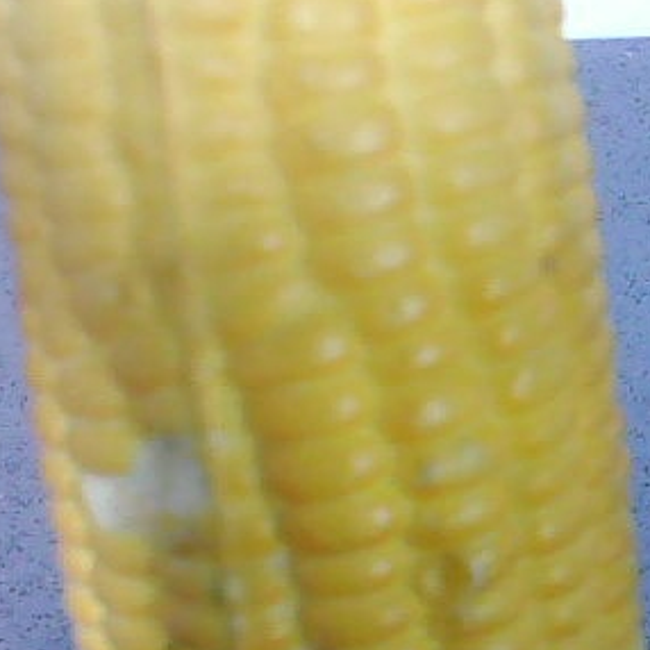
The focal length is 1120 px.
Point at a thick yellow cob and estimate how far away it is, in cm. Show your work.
Position in the image: (342, 405)
Edge pixels: (57, 527), (625, 454)
Size in the image = √((625 − 57)² + (527 − 454)²) = 573 px
True size ≈ 4.6 cm
Distance = focal length × true size / size in the image = 1120 × 4.6 / 573 = 9.0 cm
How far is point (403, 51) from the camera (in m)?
0.08
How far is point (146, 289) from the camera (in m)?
0.08
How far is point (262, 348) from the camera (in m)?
0.08
